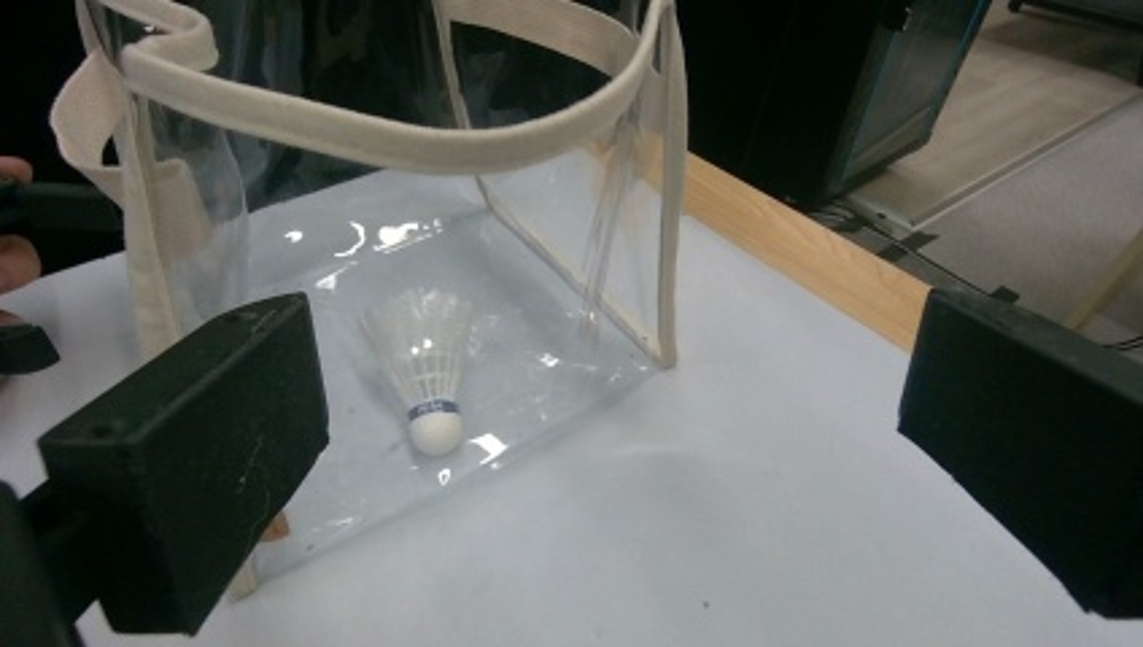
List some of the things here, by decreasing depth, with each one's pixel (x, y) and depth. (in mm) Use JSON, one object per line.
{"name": "clear plastic tote bag", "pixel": [473, 203], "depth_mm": 466}
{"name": "white shuttlecock", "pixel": [419, 338], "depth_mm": 359}

